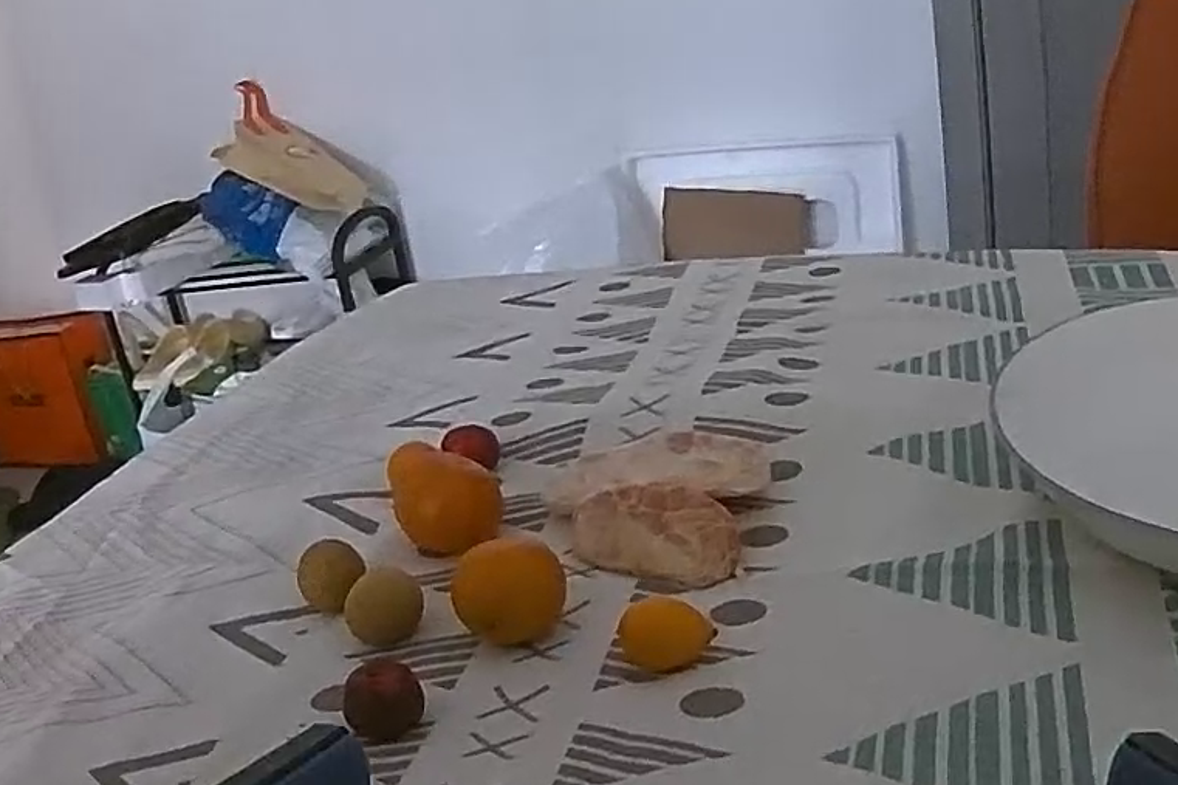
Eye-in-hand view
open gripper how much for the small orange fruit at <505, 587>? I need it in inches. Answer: 1.5 in
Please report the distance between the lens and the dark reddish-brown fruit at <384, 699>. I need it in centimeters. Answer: 33.8 cm
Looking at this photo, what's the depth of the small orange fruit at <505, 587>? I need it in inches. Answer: 14.5 in
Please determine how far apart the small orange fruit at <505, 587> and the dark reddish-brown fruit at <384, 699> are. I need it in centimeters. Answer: 5.5 cm
